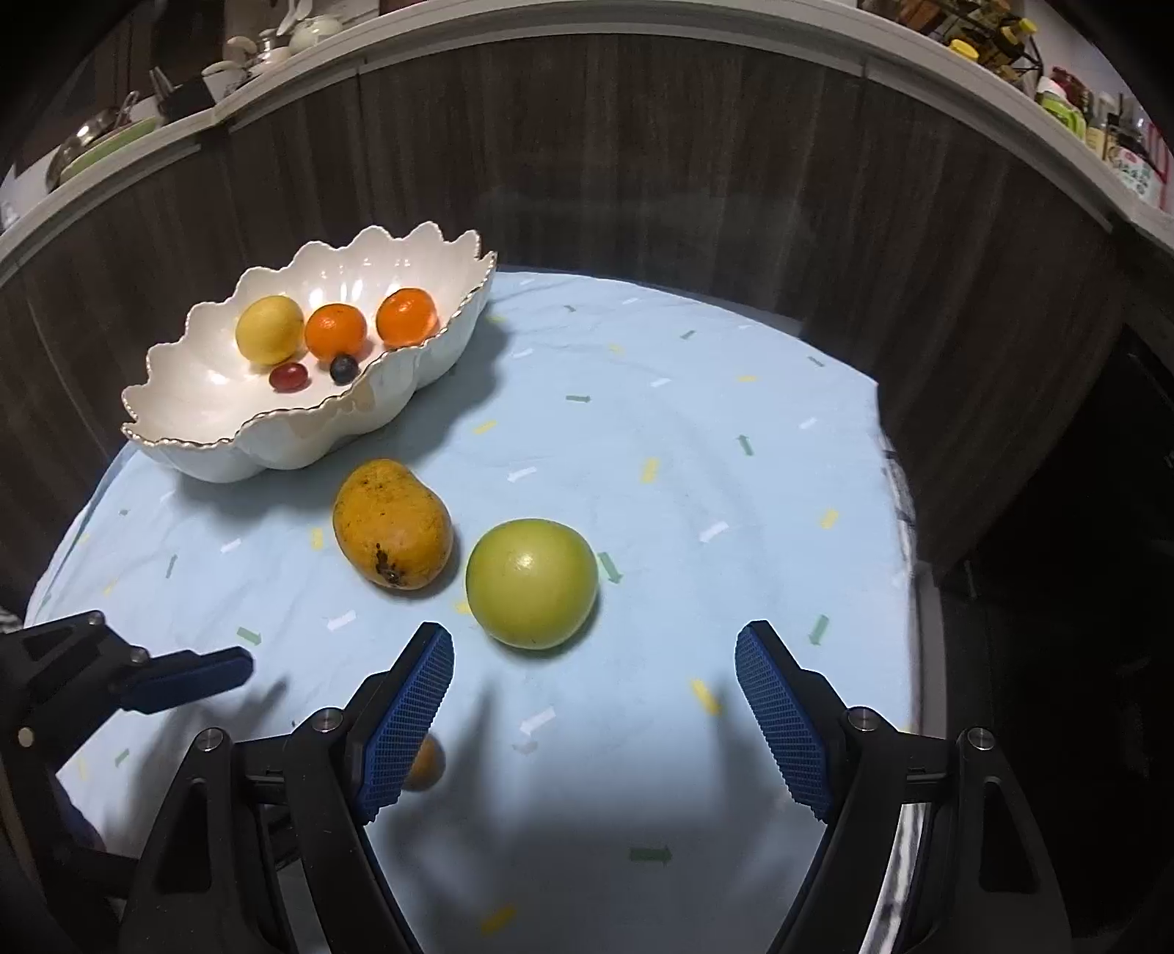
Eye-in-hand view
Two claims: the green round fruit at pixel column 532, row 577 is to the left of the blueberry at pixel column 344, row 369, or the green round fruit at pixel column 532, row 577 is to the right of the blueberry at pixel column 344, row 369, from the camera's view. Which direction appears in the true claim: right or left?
Right.
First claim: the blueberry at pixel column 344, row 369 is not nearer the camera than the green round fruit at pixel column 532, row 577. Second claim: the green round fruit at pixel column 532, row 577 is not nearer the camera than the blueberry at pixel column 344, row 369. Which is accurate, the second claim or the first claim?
The first claim.
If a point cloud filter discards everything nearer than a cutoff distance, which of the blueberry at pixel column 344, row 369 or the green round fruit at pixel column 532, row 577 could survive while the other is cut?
The blueberry.
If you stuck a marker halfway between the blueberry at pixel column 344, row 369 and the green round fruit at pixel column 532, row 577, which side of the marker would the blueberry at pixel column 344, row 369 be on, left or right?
Left.
